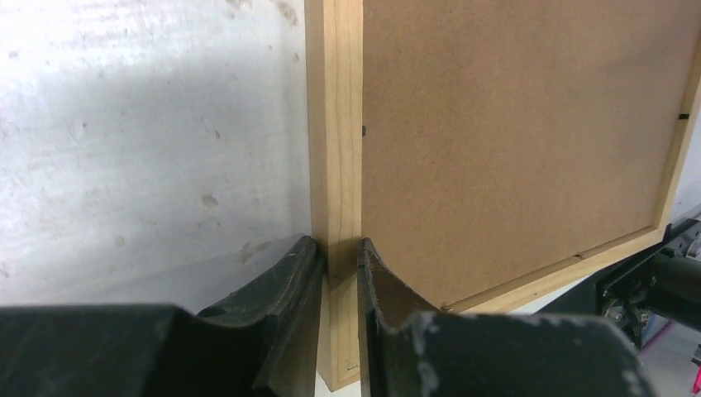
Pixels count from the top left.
(1) What's the distance to pixel (294, 206) from the camera position in metres? Number only.
Solution: 0.143
(2) What's the distance to pixel (579, 89) from the camera position in metres? Number only.
Solution: 0.212
(3) What's the distance to pixel (89, 328) from the camera position in metres? Number only.
Solution: 0.033
(4) What's the distance to pixel (474, 246) from the camera position in metres? Number only.
Solution: 0.202
(5) What's the distance to pixel (503, 126) from the camera position in metres? Number only.
Solution: 0.187
(6) What's the distance to pixel (179, 136) from the camera position in metres? Number only.
Solution: 0.115
